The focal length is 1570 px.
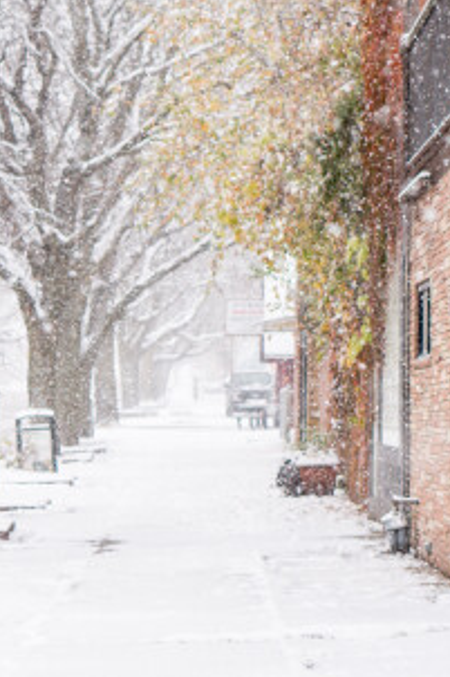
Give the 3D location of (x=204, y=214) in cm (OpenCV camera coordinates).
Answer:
(-27, -167, 2099)

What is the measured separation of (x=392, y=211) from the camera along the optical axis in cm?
1746

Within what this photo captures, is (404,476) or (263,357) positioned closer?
(404,476)

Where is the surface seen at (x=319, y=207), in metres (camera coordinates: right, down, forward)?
(1.18, -1.64, 19.68)

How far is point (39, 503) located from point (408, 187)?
7.39m

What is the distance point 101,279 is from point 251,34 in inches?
777

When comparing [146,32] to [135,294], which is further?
[135,294]

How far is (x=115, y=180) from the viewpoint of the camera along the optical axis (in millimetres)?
31938

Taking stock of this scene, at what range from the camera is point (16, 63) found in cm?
2958

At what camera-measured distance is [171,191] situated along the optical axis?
70.6 feet

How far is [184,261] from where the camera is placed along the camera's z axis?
34.5 m

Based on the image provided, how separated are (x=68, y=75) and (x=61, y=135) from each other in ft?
4.98

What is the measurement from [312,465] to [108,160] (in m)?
8.87

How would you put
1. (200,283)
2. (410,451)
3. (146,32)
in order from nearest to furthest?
(410,451)
(146,32)
(200,283)

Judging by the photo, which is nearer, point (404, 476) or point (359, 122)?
point (404, 476)

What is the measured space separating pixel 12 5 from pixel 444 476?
1727cm

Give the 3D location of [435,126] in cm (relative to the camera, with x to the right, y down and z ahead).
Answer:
(186, -187, 1389)

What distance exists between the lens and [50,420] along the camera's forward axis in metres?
25.3

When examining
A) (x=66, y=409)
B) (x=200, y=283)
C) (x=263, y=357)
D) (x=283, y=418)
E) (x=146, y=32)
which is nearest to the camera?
(x=146, y=32)

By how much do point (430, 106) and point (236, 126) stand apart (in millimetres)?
5871

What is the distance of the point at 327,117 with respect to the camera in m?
19.5

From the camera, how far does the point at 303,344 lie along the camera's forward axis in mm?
32068

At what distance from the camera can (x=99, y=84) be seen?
95.5ft
